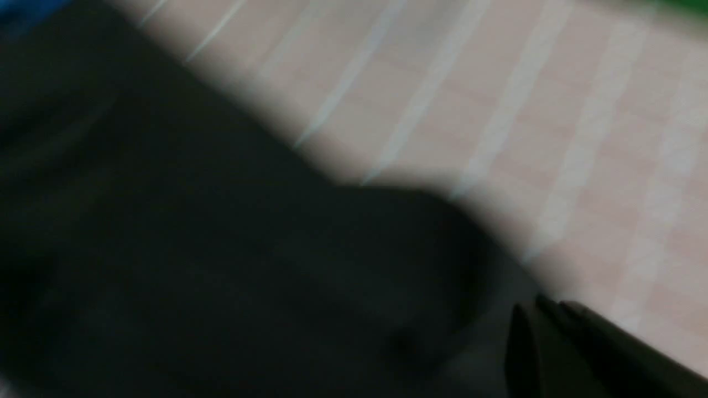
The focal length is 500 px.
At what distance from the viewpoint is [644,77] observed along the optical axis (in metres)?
0.305

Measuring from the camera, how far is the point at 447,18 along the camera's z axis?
33.0cm

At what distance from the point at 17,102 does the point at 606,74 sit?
356mm

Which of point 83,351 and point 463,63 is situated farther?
point 463,63

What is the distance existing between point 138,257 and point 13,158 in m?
0.106

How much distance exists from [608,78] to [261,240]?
8.91 inches

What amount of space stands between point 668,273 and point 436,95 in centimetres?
15.6

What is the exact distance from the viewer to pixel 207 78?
1.017 feet

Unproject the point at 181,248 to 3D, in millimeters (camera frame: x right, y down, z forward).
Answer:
(-93, 20, 256)

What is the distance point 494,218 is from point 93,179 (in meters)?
0.220

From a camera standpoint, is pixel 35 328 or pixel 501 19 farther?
pixel 501 19

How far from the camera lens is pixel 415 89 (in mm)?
304

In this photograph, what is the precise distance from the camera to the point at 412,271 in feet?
0.806

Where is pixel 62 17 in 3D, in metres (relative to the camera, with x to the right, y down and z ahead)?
(-0.199, -0.126, 0.333)

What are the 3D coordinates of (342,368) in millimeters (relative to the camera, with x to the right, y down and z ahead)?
(-10, 72, 227)

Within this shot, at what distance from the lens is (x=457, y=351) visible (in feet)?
0.750

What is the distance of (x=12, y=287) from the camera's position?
0.827ft

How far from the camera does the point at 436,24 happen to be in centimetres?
32.8

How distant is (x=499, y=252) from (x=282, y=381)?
0.397 ft

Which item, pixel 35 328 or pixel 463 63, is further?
pixel 463 63

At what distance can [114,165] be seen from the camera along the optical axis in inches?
11.06
